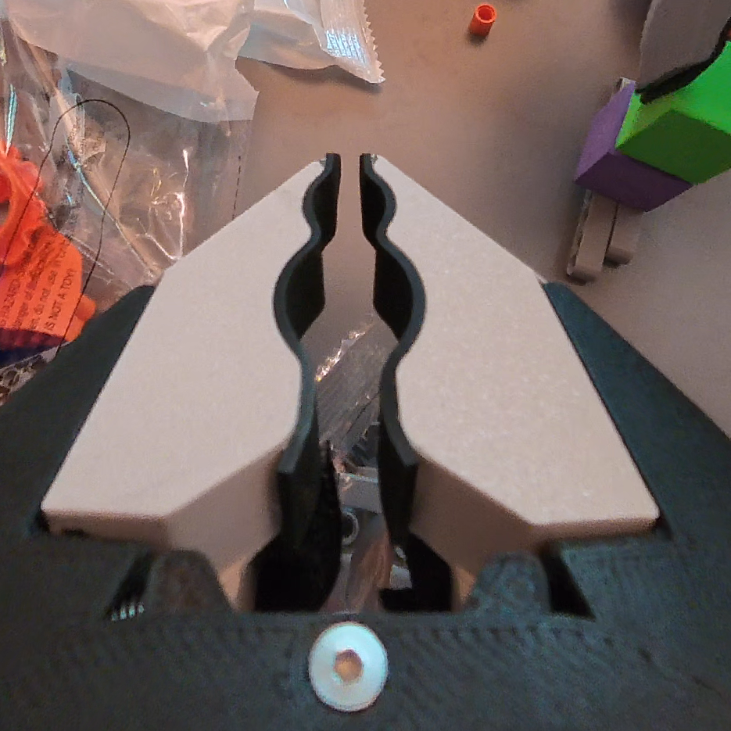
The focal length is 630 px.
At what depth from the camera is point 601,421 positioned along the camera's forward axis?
77 mm

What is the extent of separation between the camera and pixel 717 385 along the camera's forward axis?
0.199 metres

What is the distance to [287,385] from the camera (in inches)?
3.16

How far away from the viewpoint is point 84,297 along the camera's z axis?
174 millimetres

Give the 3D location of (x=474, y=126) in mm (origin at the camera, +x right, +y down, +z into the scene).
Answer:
(36, -80, 196)

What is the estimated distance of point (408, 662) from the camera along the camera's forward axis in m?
0.056

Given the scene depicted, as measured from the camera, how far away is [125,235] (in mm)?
166

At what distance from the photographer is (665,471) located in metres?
0.073

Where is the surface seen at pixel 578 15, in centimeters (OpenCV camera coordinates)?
(7.5, -12.4, 20.2)

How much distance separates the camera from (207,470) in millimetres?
72

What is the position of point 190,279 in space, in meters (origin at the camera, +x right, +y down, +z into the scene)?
(-0.027, -0.014, 0.095)

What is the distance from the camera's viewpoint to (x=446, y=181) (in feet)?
0.638
